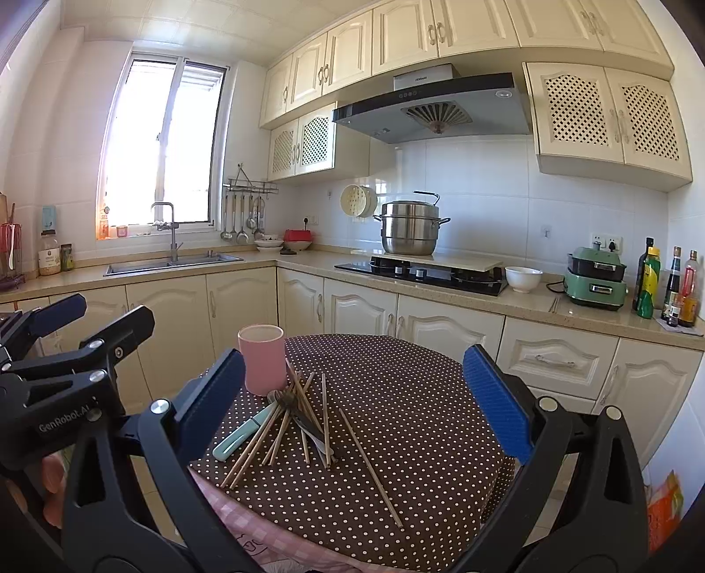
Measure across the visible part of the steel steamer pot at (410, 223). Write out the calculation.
True size ~ 29.0 cm
Edges: (381, 239), (438, 216)
Size in pixels = sqrt((438 - 381)**2 + (239 - 216)**2) = 61 px
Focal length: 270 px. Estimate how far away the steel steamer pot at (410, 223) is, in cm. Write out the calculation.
Depth = focal length * true size / size in pixels = 270 * 29.0 / 61 = 128.4 cm
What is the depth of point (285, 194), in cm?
211.7
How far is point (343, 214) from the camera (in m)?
1.945
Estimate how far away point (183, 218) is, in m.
1.618
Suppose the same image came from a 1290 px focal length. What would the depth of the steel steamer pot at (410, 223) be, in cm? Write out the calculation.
Depth = focal length * true size / size in pixels = 1290 * 29.0 / 61 = 613.3 cm
